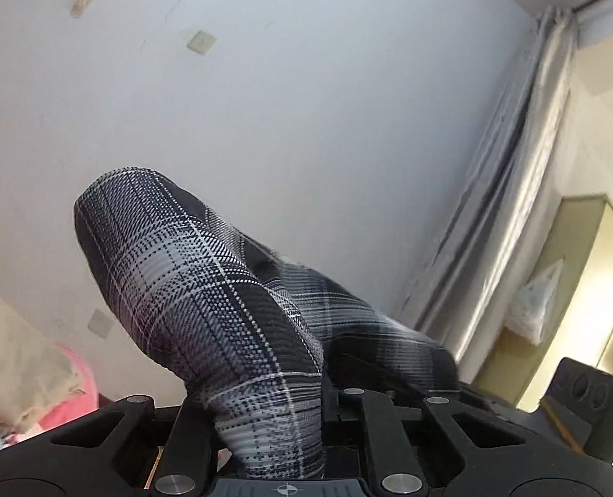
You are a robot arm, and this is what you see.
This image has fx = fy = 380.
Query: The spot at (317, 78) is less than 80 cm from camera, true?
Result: No
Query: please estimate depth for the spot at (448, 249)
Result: The depth is 132.6 cm.
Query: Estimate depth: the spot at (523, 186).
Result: Roughly 117.8 cm.
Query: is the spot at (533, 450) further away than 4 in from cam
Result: No
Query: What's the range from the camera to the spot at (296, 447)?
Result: The camera is 7.8 cm from the spot at (296, 447).
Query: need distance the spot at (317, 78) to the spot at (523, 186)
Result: My estimate is 84.0 cm.
